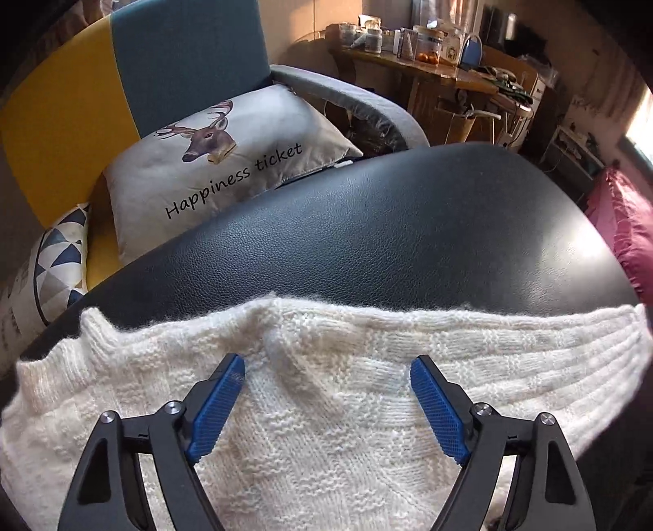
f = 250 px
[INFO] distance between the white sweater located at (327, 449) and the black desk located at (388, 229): 15.2 cm
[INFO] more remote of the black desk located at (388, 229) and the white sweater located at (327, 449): the black desk
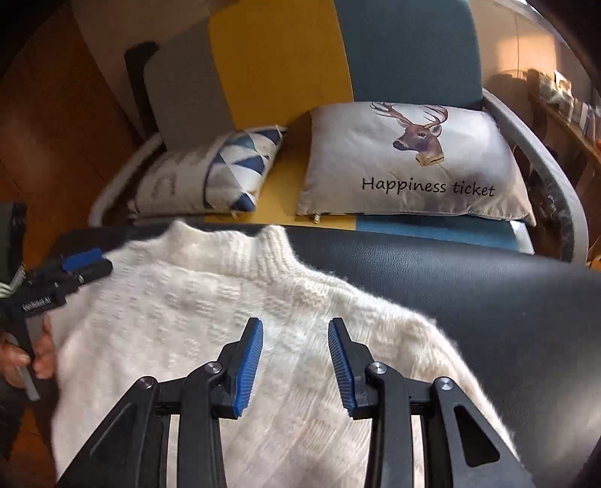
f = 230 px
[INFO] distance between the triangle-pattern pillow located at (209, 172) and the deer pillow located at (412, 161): 44.4 cm
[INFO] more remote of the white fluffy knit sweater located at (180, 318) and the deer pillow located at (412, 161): the deer pillow
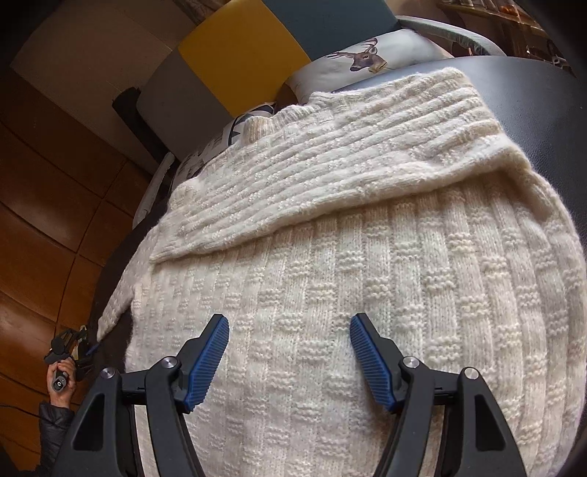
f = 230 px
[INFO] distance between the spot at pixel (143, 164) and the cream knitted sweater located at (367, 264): 168.7 cm
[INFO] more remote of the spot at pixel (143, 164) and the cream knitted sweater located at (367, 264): the spot at pixel (143, 164)
